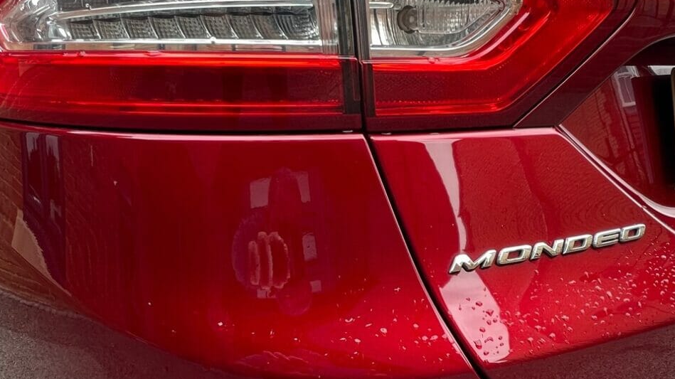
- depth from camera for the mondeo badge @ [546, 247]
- It's 652 millimetres away.
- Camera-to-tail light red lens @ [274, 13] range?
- The tail light red lens @ [274, 13] sits about 589 millimetres away.
